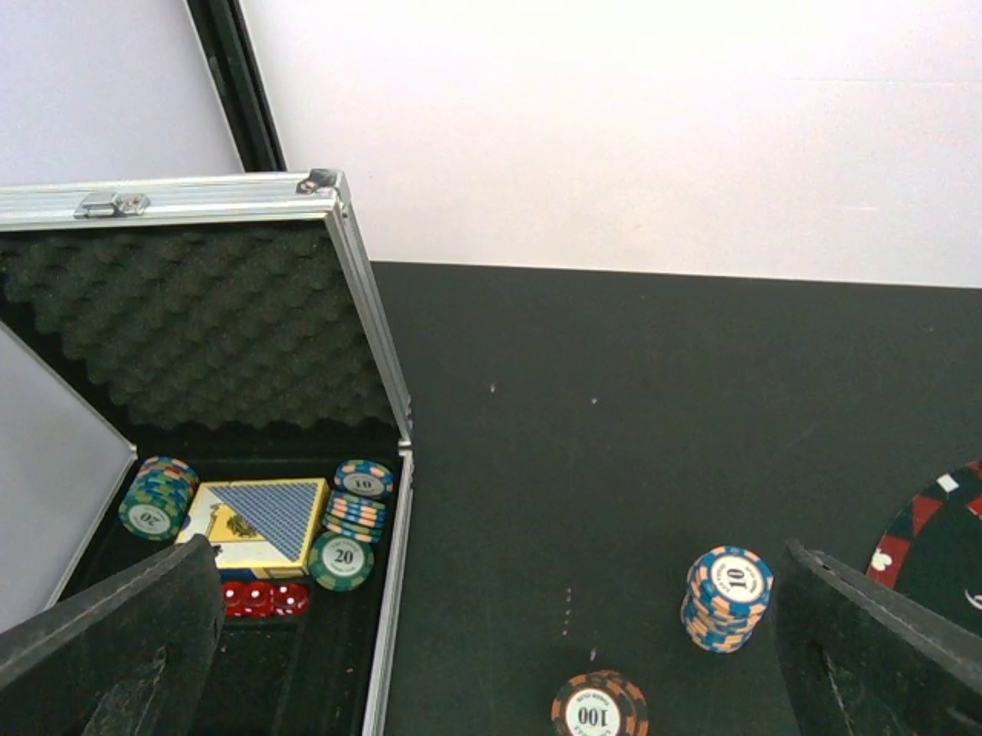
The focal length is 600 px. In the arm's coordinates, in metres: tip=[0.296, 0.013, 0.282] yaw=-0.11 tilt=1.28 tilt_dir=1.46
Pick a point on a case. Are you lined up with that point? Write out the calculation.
Case: at (195, 321)
Spot straight below the gripper: below the image
Offset right in the image ≈ -0.173 m
Offset up in the image ≈ 0.218 m
Image right, in the arm's axes = (cos(yaw), sin(yaw)) = (cos(-0.11), sin(-0.11)) = (0.994, -0.110)
Image up, in the arm's axes = (-sin(yaw), cos(yaw)) = (0.110, 0.994)
Move = offset right × image right + offset up × image up = -0.173 × (0.994, -0.110) + 0.218 × (0.110, 0.994) = (-0.148, 0.236) m
New position = tip + move = (0.296, 0.013) + (-0.148, 0.236) = (0.148, 0.249) m
Distance to move = √((-0.148)² + 0.236²) = 0.279 m
Lined up (within 0.02 m)? 0.279 ≥ 0.02, so no
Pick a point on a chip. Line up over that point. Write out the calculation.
Chip: at (339, 560)
Spot straight below the gripper: below the image
Offset right in the image ≈ -0.104 m
Offset up in the image ≈ 0.147 m
Image right, in the arm's axes = (cos(yaw), sin(yaw)) = (cos(-0.11), sin(-0.11)) = (0.994, -0.110)
Image up, in the arm's axes = (-sin(yaw), cos(yaw)) = (0.110, 0.994)
Move = offset right × image right + offset up × image up = -0.104 × (0.994, -0.110) + 0.147 × (0.110, 0.994) = (-0.087, 0.158) m
New position = tip + move = (0.296, 0.013) + (-0.087, 0.158) = (0.209, 0.171) m
Distance to move = √((-0.087)² + 0.158²) = 0.180 m
Lined up before moving (within 0.02 m)? 0.180 ≥ 0.02, so no
